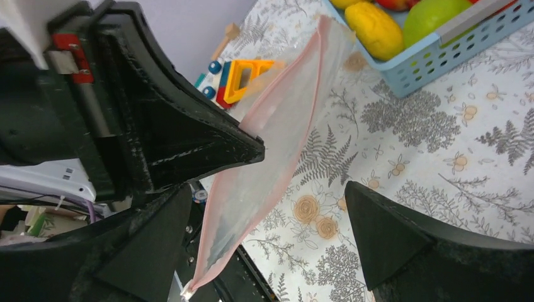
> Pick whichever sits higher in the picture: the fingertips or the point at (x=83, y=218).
the fingertips
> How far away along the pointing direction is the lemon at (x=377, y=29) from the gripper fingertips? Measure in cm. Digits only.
27.3
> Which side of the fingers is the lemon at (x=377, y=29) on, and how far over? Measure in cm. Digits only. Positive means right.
14.3
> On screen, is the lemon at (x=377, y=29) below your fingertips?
no
